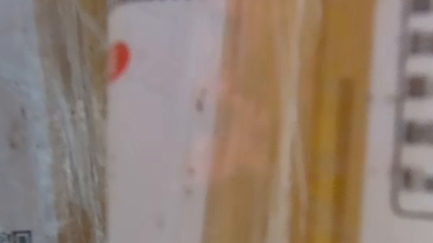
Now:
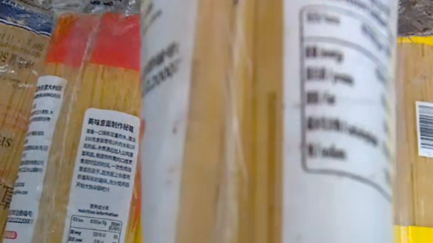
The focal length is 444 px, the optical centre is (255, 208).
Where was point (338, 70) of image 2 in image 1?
moved
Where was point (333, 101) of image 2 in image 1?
moved
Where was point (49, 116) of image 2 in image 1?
out of view
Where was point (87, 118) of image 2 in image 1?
out of view
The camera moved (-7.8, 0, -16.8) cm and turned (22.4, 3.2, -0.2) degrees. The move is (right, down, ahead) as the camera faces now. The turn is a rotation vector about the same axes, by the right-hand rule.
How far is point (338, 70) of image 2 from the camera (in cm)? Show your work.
Match in image 1: it moved, so can't triangulate
Depth by eye: about 6.9 cm
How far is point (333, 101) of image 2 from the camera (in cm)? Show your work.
Match in image 1: it moved, so can't triangulate
Depth by eye: about 6.7 cm
